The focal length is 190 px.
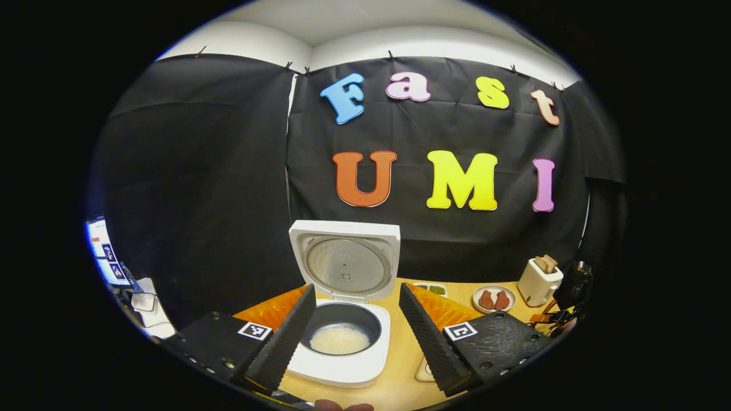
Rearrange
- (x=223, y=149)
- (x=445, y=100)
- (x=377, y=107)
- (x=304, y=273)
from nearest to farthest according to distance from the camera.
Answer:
(x=304, y=273) < (x=223, y=149) < (x=445, y=100) < (x=377, y=107)

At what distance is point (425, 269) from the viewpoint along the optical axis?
0.838m

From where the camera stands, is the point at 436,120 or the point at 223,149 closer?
the point at 223,149

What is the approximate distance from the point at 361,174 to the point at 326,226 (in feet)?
1.950

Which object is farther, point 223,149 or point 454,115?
point 454,115

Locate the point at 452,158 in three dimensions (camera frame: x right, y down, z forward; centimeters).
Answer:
(39.5, -25.5, 73.6)

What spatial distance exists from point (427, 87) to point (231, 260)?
4.496 feet

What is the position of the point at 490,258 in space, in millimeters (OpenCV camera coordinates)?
(639, 291, 734)

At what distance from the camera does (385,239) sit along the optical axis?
324mm

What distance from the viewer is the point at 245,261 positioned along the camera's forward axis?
2.426 ft

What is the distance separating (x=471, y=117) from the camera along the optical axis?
661 mm

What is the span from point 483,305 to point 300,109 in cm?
139.7

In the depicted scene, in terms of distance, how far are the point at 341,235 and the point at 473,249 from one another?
2.373ft

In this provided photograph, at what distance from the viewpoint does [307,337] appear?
1.084 feet

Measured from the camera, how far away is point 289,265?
987 millimetres

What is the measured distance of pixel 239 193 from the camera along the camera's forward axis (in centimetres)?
70.4

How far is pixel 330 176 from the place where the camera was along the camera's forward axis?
935mm
